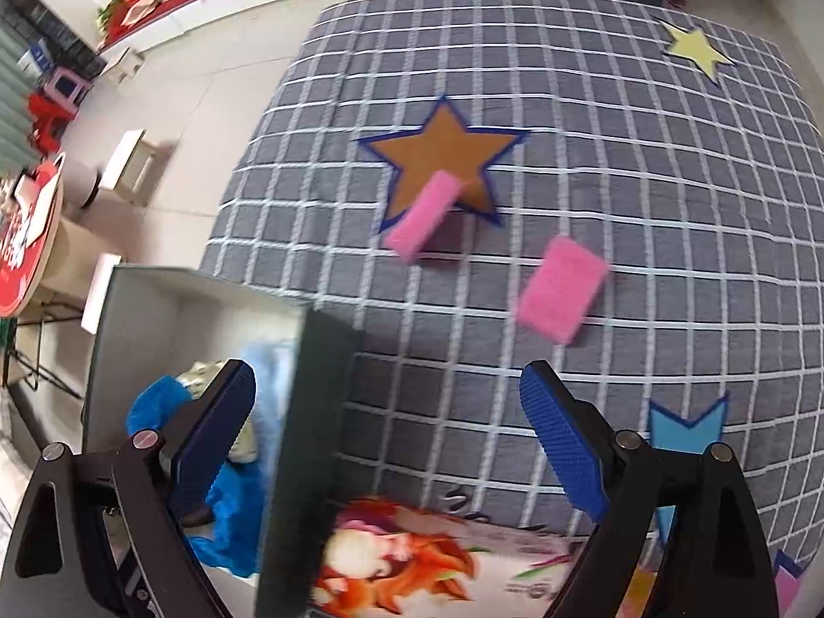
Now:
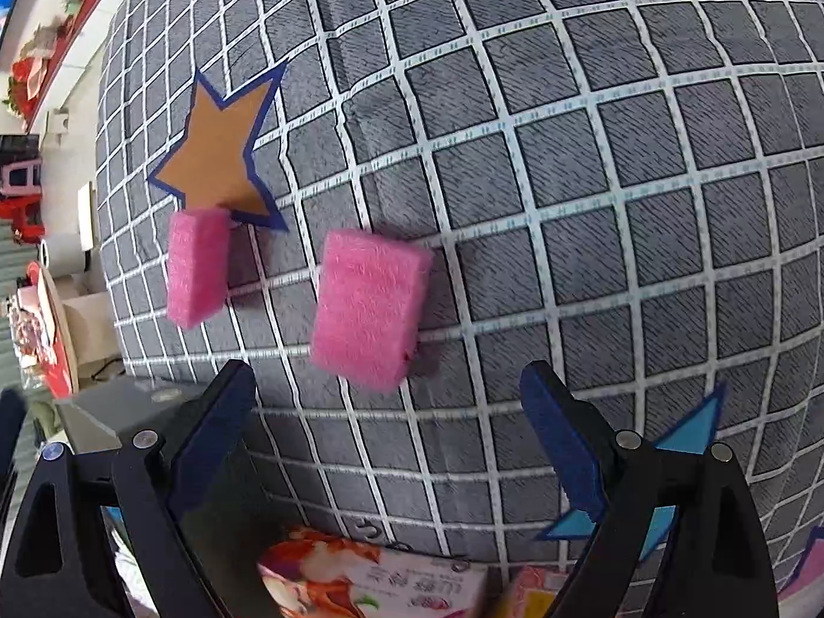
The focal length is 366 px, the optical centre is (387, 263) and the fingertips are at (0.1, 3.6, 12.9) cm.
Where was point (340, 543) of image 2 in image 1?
[420, 511]
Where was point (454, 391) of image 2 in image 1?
[588, 361]
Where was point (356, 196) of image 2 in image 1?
[561, 226]
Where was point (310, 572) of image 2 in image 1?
[408, 525]
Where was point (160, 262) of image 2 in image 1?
[336, 207]
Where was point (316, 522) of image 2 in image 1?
[390, 490]
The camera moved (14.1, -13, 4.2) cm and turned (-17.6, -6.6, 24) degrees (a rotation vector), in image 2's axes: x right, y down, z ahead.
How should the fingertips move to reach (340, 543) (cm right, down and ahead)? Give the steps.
In image 1: (420, 511)
Lens distortion: too large to triangulate
Estimated depth ≈ 21.1 cm
Right of the camera ≈ -3.4 cm
Down from the camera ≈ 20.6 cm
From the fingertips = (right, down, depth) - fingertips = (-3.4, 20.6, 21.1) - (0.1, 3.6, 12.9) = (-3.5, 17.0, 8.2) cm
Between the fingers? no
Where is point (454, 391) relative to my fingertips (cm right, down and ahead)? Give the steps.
In image 1: (588, 361)
Lens distortion: large, but it mostly cancels out here
Corrected for the turn = (588, 361) rotated by (17.6, 6.6, -24) degrees = (647, 147)
Shift in y = 147 - 391 = -244 px
Pixels from centre = 147 - 263 = -116 px
Depth = (focal length · move down - pixels from centre · move ahead) / shift = (366 · (-13) - (-116) · 4.2) / (-244) = (-4758 - (-487.2)) / (-244) = -4270.8 / (-244) = 17.5 cm
Right of the camera ≈ 3.4 cm
Down from the camera ≈ 6.5 cm
From the fingertips = (right, down, depth) - fingertips = (3.4, 6.5, 17.5) - (0.1, 3.6, 12.9) = (3.3, 2.9, 4.6) cm
Between the fingers? no
